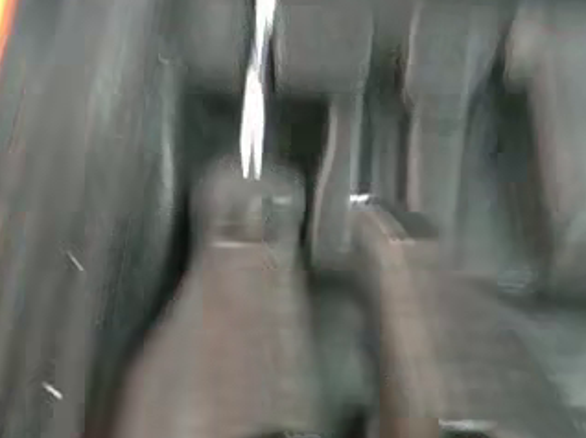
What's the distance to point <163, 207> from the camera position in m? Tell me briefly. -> Somewhere near 0.116 m.
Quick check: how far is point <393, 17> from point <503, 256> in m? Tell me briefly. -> My estimate is 0.047 m.
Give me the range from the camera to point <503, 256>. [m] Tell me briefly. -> 0.123 m, roughly.
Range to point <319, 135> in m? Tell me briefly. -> About 0.127 m from the camera.
